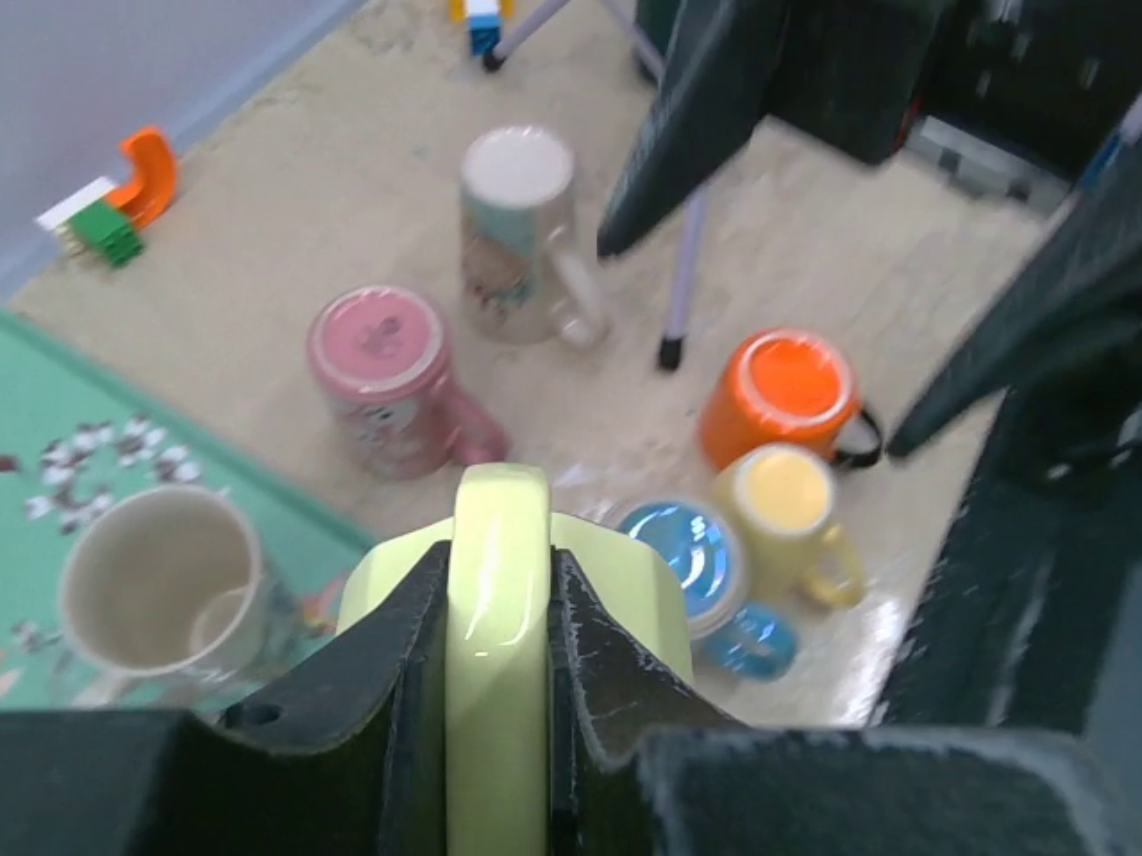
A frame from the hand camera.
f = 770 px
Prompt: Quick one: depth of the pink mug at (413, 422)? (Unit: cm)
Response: 47.5 cm.

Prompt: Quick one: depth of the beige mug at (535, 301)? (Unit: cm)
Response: 55.4 cm.

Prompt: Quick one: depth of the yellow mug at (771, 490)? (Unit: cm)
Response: 43.0 cm.

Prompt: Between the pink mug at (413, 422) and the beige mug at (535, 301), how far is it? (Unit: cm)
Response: 14.0 cm.

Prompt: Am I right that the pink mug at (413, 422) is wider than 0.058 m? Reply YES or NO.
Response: YES.

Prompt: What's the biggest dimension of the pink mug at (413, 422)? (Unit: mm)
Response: 132 mm.

